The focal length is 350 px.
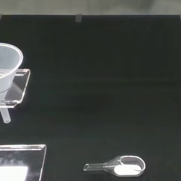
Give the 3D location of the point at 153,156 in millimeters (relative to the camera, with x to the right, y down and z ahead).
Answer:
(116, 121, 630)

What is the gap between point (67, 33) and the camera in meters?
0.979

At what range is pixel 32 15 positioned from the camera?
106.0cm

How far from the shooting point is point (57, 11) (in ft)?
4.825

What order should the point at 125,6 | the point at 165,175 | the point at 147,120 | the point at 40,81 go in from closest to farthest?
the point at 165,175 → the point at 147,120 → the point at 40,81 → the point at 125,6

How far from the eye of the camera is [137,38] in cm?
94.9

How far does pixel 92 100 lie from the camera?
75.6 cm

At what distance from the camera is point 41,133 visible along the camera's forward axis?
686 millimetres

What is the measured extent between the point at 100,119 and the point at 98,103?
0.160ft

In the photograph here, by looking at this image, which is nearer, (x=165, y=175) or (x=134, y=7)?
(x=165, y=175)

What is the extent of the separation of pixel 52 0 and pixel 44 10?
0.059m

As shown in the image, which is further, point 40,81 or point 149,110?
point 40,81

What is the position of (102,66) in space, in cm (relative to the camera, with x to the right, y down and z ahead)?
(2.9, -5.9, 85.3)

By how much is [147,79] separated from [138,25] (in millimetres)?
251

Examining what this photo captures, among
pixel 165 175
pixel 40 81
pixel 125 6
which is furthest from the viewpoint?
pixel 125 6

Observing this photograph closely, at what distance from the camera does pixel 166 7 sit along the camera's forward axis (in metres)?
1.484

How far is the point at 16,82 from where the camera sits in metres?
0.510

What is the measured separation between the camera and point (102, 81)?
806 millimetres

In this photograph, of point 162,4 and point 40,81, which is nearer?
point 40,81

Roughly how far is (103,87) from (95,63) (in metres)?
0.097

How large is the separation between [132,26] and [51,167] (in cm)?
53.0

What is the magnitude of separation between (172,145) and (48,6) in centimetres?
97.8

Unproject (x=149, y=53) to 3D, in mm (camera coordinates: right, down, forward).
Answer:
(152, -95, 889)
